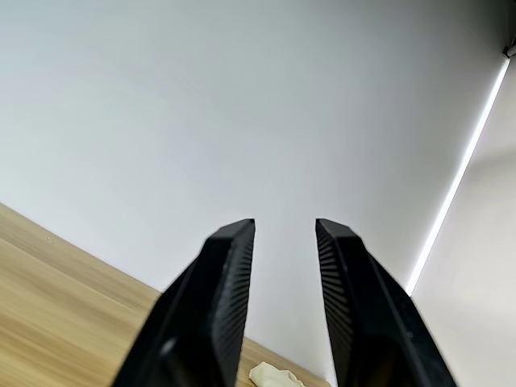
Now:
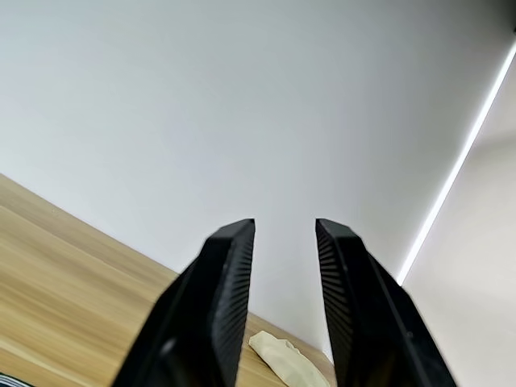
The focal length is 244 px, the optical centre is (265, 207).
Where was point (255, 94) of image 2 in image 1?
[253, 117]
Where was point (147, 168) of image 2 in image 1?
[145, 193]
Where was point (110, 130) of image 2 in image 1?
[108, 156]
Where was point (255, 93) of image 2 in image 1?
[252, 116]
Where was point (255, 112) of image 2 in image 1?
[252, 135]
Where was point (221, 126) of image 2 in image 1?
[219, 150]
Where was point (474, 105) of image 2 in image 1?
[469, 121]
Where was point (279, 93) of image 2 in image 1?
[276, 116]
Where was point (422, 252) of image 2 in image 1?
[426, 270]
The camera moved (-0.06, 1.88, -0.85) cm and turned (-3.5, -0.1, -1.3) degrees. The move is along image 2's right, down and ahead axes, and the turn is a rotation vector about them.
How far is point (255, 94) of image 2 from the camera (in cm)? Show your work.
In image 1: (253, 117)
Lens distortion: small
With the camera's turn undone = (253, 117) rotated by (3.5, 0.1, 1.3) degrees = (255, 99)
Disparity in y = 99 - 94 = 5 px, too small to triangulate
Depth by eye ≈ 65.9 cm
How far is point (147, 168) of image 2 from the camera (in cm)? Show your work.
In image 1: (145, 193)
Lens distortion: small
With the camera's turn undone = (145, 193) rotated by (3.5, 0.1, 1.3) degrees = (145, 175)
Disparity in y = 175 - 168 = 7 px, too small to triangulate
Depth by eye ≈ 61.3 cm
